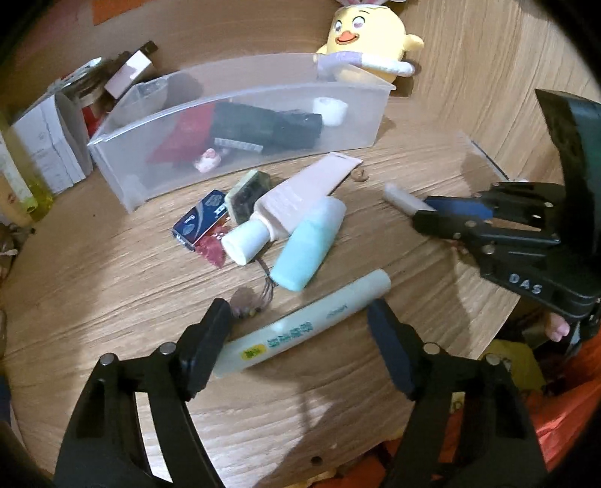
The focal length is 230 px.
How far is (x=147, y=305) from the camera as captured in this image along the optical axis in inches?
4.80

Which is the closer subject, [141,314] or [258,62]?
[141,314]

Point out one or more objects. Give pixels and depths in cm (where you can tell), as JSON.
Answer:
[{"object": "long pale green tube", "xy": [301, 330], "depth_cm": 10.6}, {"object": "wooden table", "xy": [113, 293], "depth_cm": 12.3}, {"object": "clear plastic bin", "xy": [240, 128]}, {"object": "cord", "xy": [252, 300]}, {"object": "teal bottle", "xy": [308, 248], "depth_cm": 13.6}, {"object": "white cap", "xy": [245, 242], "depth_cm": 13.0}]

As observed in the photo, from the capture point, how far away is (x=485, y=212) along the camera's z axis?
126 millimetres

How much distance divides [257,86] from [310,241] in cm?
25.2

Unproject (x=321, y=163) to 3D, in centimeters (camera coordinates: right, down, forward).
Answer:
(1.8, -6.7, 18.8)

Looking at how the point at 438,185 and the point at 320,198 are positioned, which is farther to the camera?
the point at 438,185

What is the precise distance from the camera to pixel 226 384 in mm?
101

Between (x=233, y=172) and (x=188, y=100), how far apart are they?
156 millimetres

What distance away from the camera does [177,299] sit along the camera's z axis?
0.126 m

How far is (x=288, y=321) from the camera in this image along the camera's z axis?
0.108 m

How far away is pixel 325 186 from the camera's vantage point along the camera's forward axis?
0.172m

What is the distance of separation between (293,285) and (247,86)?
0.274 m

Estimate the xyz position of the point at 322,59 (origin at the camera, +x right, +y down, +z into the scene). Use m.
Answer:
(0.030, -0.252, 0.242)

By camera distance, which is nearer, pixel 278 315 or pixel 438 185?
pixel 278 315

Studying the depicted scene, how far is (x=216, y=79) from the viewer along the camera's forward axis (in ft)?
0.743

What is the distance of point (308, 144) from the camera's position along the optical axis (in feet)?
0.643

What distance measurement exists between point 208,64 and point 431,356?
33.4 centimetres
